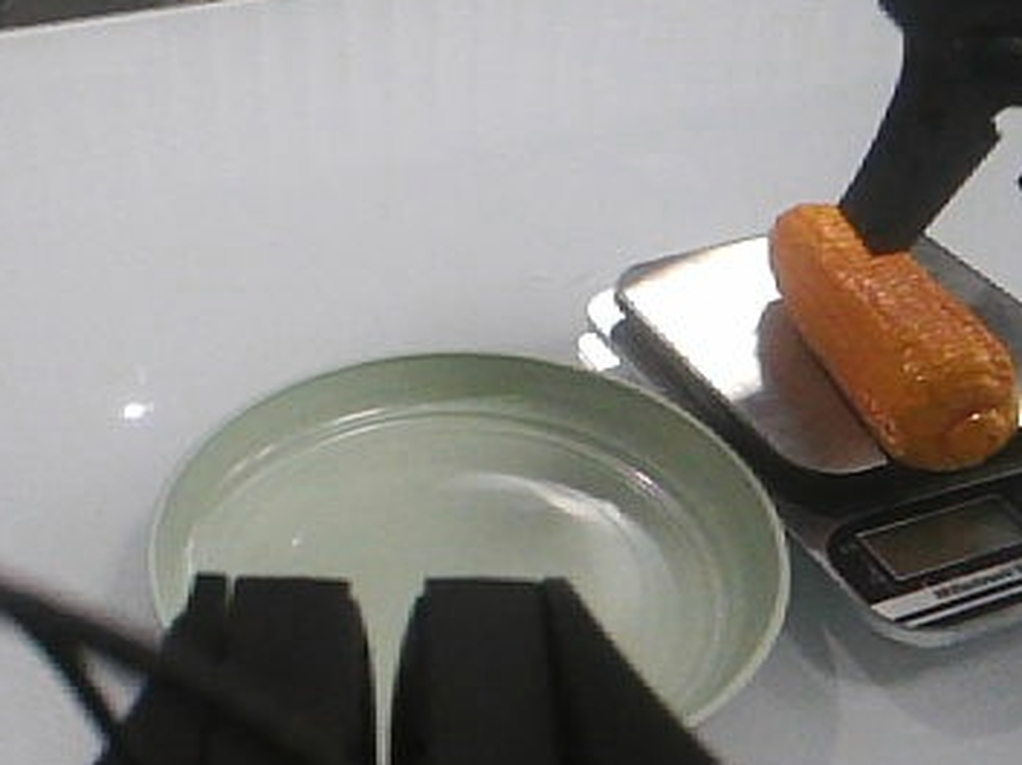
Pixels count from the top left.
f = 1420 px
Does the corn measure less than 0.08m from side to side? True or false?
true
